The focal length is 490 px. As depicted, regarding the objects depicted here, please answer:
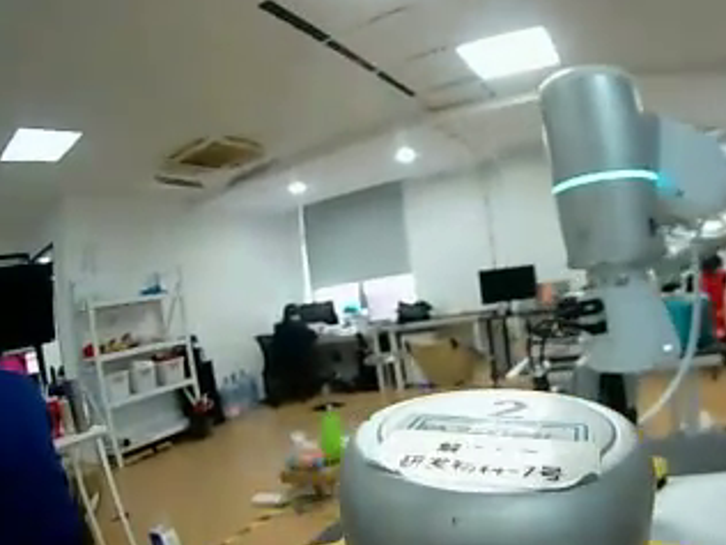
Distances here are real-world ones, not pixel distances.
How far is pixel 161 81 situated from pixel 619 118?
3.150 metres

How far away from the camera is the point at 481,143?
4822mm

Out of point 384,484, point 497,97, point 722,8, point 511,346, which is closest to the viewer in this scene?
point 384,484

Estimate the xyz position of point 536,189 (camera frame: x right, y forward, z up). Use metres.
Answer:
(1.825, 4.977, 0.927)

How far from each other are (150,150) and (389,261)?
10.037 feet

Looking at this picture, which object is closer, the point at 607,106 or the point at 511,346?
the point at 607,106

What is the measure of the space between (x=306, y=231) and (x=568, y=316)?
5983 mm

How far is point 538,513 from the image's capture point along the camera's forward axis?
55 millimetres

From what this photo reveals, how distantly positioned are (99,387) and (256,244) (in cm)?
268.9

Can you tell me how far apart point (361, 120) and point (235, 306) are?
8.921 ft

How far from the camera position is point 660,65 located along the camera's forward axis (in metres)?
3.033

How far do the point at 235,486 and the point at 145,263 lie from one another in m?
2.803

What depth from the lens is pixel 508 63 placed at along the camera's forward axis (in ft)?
10.297

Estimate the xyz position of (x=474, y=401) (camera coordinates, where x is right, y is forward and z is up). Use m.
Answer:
(0.020, 0.086, -0.024)

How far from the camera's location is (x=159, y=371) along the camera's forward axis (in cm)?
457.1

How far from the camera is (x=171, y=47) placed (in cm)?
248.2

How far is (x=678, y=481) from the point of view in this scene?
0.452 meters

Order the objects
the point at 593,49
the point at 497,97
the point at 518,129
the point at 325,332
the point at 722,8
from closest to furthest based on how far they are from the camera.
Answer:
the point at 722,8 < the point at 593,49 < the point at 497,97 < the point at 518,129 < the point at 325,332

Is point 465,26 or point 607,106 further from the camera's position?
point 465,26

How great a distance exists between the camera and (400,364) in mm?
4961

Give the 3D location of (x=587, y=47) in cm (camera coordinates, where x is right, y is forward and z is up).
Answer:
(143.8, 291.3, 165.0)

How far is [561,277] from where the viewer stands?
4824mm

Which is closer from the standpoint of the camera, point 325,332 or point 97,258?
point 97,258
